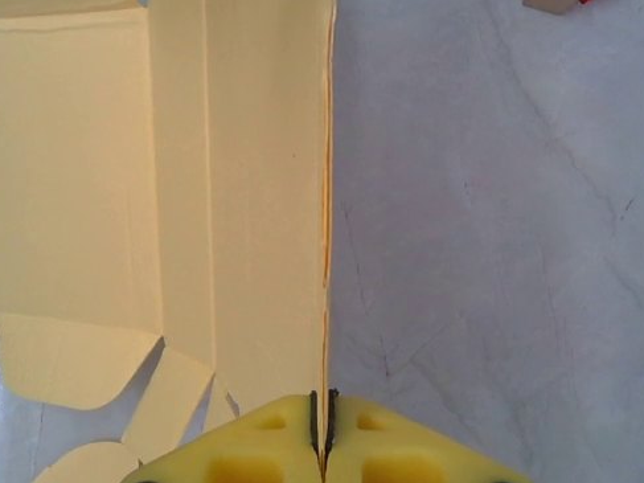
[request] Is point (x=422, y=62) or point (x=99, y=176) the nearer one?
[reply] point (x=99, y=176)
[request] I need the depth offset of point (x=569, y=305) relative to point (x=17, y=324), please. Report lengths in meters. Roughly is fine.
[reply] around 0.08 m
[request] What distance is there between point (x=505, y=385) and point (x=17, y=324)? Report lengths in meters. Roughly is fine.
[reply] around 0.27 m
[request] Estimate how far from the lens point (x=3, y=339) is. Report lengths in meters. Roughly is fine.
[reply] around 0.25 m
[request] Measure point (x=569, y=305) to point (x=99, y=176), straight line. Report lengths in meters. Roughly is fine.
[reply] around 0.28 m
